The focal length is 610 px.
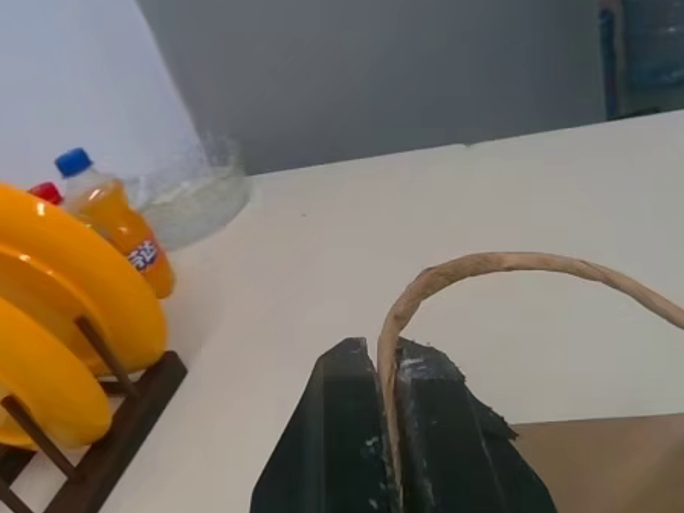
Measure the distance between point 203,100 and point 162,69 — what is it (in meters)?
0.064

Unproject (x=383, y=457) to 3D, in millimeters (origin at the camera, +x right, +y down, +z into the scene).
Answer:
(5, 22, 64)

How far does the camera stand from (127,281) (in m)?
0.372

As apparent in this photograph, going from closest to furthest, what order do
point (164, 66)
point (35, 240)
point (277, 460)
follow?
point (277, 460), point (35, 240), point (164, 66)

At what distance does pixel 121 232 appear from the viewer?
0.523 m

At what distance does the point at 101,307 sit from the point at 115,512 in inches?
5.11

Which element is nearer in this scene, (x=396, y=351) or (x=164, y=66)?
(x=396, y=351)

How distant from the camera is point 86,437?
371 mm

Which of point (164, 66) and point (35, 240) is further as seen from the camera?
point (164, 66)

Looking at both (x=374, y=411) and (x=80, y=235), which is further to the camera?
(x=80, y=235)

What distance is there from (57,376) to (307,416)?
294mm

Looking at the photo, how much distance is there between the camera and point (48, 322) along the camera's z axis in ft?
1.301

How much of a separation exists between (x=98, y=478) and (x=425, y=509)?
37.0 centimetres

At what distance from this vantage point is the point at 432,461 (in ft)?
0.211

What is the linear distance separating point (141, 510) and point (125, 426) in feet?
0.207

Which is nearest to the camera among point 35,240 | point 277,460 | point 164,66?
point 277,460

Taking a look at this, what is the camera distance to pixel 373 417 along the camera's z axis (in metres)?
0.070

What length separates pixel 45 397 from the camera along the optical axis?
32.7 cm

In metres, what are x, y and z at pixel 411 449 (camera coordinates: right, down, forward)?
(0.008, 0.022, 0.067)

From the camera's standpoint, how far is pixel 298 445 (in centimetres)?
7.0

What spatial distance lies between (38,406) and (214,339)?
169mm

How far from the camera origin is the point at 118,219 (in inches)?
20.54

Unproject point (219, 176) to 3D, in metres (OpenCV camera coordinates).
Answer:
(-0.139, -0.090, 0.688)
